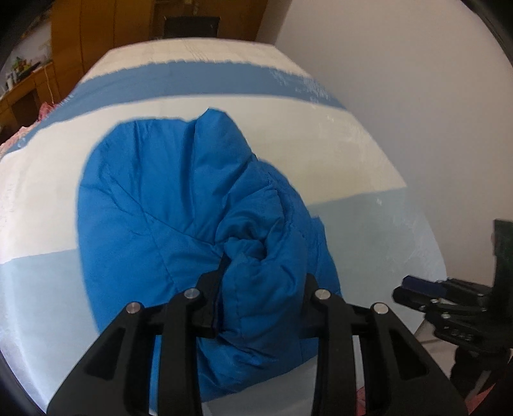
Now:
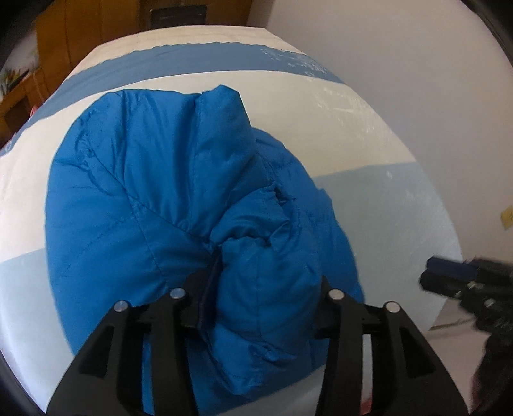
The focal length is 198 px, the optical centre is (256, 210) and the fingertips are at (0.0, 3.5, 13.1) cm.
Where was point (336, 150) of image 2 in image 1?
[332, 179]
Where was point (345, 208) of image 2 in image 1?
[336, 233]
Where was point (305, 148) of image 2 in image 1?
[304, 177]
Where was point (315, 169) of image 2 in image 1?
[311, 197]
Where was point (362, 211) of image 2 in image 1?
[351, 235]
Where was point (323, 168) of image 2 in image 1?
[319, 196]
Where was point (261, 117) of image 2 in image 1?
[268, 146]
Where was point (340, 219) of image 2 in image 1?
[329, 243]
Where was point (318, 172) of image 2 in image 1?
[314, 199]
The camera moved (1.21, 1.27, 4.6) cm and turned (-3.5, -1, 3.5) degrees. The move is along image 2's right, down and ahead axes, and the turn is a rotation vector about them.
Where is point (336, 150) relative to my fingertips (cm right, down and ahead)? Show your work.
In image 1: (332, 179)
Lens distortion: too large to triangulate
Depth by eye ≈ 31.2 cm
Right of the camera ≈ 13.9 cm
Down from the camera ≈ -10.4 cm
From the fingertips = (right, down, depth) − fingertips = (13.9, -10.4, 31.2) − (0.0, 3.5, 13.1) = (13.9, -13.9, 18.1) cm
Would closing now pinch that exact spot? no
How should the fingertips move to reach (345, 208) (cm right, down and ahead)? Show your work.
In image 1: (336, 233)
Lens distortion: small
Without the rotation = (336, 233) rotated by (3.5, 1, -3.5) degrees = (341, 216)
Parallax in y = 216 − 208 = 8 px, too small to triangulate
Depth by eye ≈ 25.5 cm
Right of the camera ≈ 12.3 cm
Down from the camera ≈ -0.3 cm
From the fingertips = (right, down, depth) − fingertips = (12.3, -0.3, 25.5) − (0.0, 3.5, 13.1) = (12.3, -3.8, 12.4) cm
Would closing now pinch that exact spot? no
